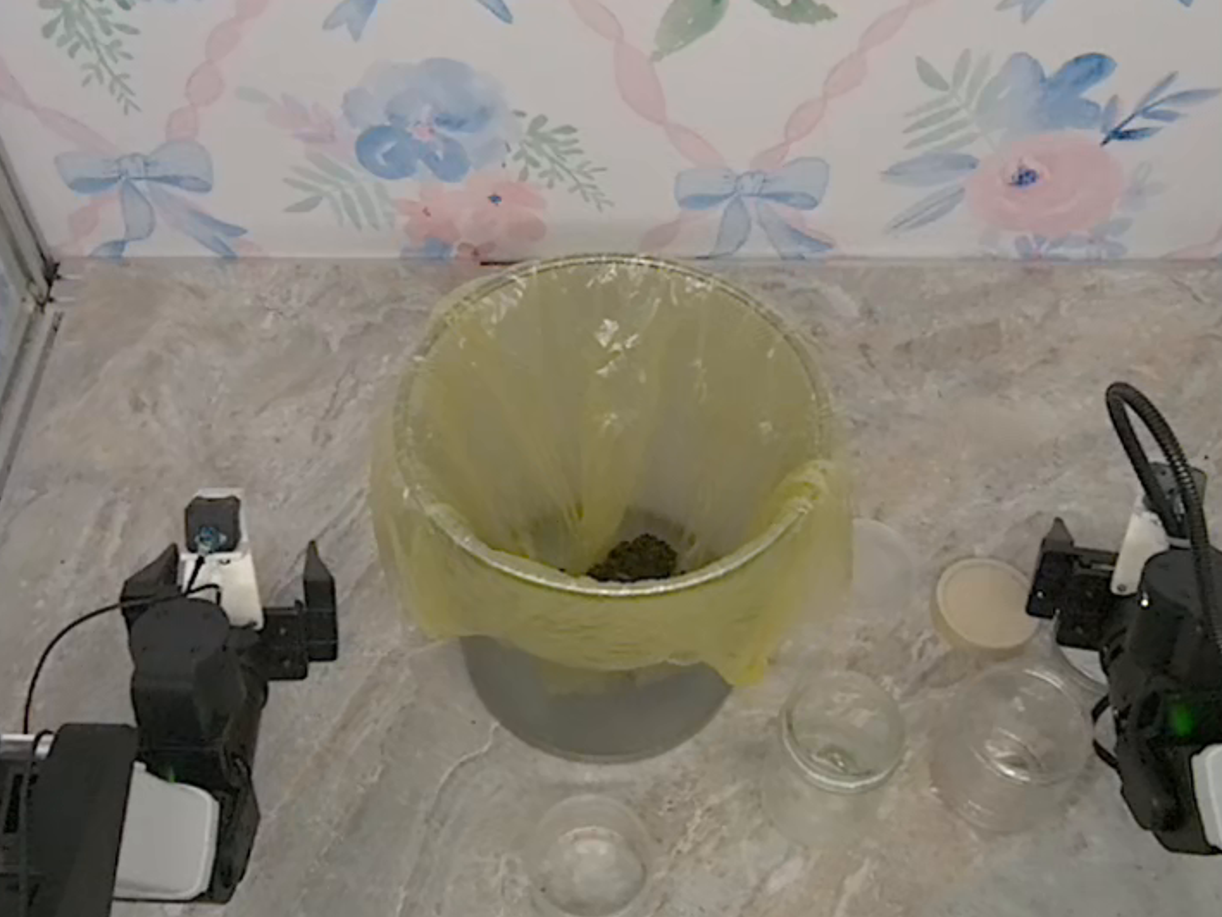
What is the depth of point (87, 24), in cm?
106.8
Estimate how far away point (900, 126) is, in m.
1.159
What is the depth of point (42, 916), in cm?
46.3
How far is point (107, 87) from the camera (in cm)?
111.8
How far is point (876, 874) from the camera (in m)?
0.879
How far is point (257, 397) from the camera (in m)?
1.140
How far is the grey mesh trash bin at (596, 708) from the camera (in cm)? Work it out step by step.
True size ≈ 17.3 cm
Edges: (480, 696), (713, 720)
Size in the image = √((713 - 480)² + (720 - 696)²) = 234 px
Focal length ≈ 1290 px
Distance from the camera = focal length × true size / size in the image = 1290 × 17.3 / 234 = 95.4 cm
